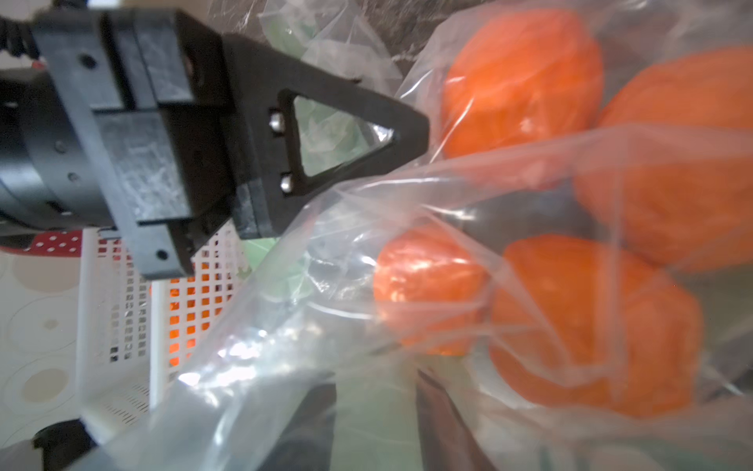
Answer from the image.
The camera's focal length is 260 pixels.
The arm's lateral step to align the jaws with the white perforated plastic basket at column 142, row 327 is 33.3cm to the left.
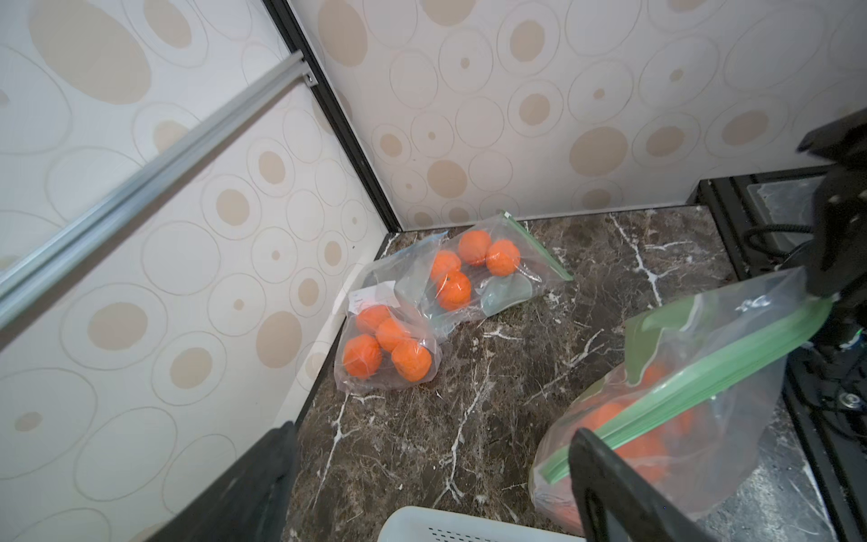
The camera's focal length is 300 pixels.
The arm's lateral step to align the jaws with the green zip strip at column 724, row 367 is 19.1cm to the right.
